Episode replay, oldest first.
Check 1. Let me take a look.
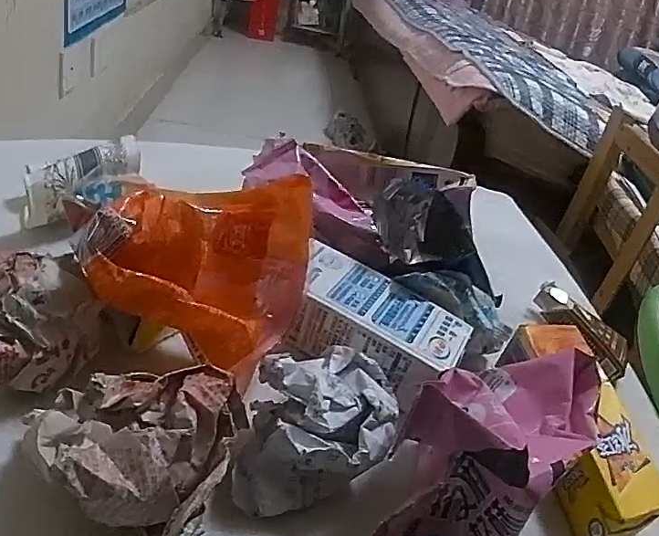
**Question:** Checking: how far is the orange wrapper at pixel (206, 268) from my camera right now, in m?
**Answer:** I'd say 0.249 m.

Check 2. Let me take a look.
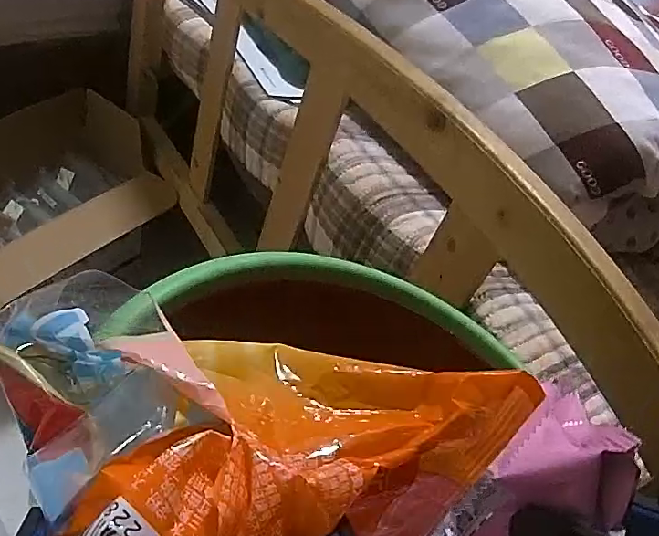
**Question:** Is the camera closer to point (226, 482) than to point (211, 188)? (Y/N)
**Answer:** Y

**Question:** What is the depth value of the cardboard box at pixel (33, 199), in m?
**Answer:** It's roughly 0.684 m from the lens.

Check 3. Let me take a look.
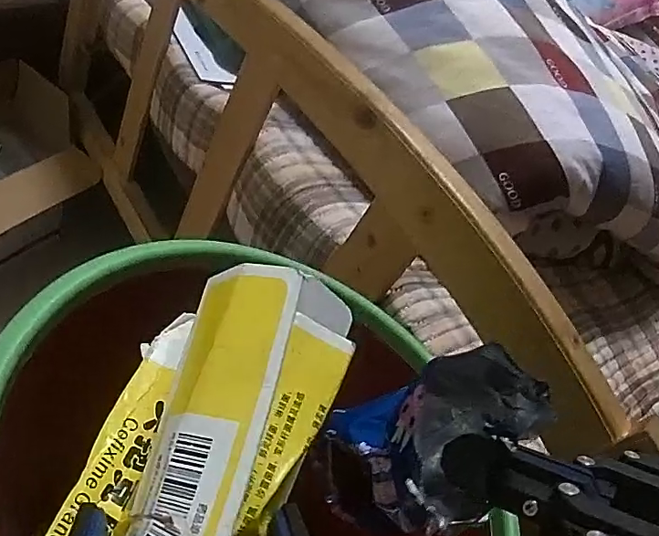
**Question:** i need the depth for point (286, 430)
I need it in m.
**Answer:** 0.117 m or so.

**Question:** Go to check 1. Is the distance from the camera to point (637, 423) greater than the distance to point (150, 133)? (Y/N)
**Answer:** N

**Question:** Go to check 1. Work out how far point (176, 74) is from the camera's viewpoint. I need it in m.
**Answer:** Estimated at 1.927 m.

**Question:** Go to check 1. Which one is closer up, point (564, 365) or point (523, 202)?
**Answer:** Point (564, 365) is nearer.

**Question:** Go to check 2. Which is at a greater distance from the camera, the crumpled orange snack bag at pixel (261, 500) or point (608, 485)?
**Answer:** My answer is point (608, 485).

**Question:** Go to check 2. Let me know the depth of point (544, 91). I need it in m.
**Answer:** Depth: 0.385 m.

